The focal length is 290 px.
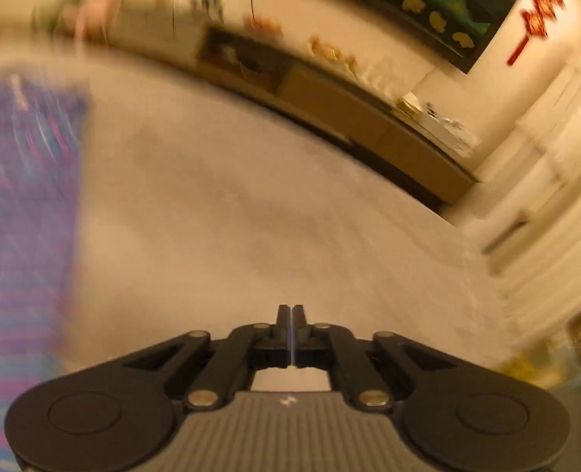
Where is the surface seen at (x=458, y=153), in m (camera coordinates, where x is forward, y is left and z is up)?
(1.479, -1.010, 0.512)

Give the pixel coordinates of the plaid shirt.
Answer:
[25,201]

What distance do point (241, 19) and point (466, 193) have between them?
5.656ft

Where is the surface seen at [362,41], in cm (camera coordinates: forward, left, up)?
(139.4, -42.3, 117.1)

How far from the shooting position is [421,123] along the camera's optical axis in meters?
1.417

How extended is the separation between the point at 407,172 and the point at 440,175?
203mm

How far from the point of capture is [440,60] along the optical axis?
4.408 feet

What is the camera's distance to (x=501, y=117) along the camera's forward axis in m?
1.436

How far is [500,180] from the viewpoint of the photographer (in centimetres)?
138.4

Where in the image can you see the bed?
(249, 216)

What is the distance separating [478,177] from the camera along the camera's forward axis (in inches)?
56.50

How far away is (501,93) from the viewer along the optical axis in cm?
133.6

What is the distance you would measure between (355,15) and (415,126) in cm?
77.1

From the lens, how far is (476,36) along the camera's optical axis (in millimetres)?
1104

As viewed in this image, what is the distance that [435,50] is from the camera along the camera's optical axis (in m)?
1.310

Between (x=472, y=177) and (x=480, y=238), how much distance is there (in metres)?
0.412
